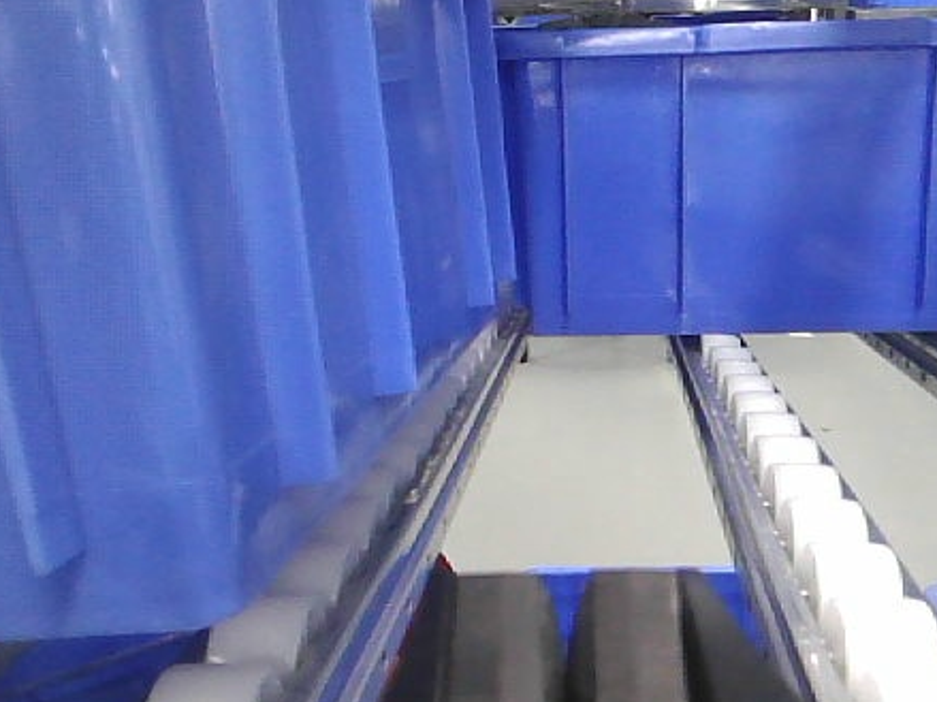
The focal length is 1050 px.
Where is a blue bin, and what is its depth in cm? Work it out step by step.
Position in the image: (842, 176)
Opposite edges: (817, 26), (825, 329)
Apparent size = sqrt((825 - 817)^2 + (329 - 26)^2) = 303 px
Real size: about 16.7 cm
Depth = focal length * real size / apparent size = 1050 * 16.7 / 303 = 57.9 cm
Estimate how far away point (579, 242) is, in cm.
59.5
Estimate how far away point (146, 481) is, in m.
0.202
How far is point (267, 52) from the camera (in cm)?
21.1
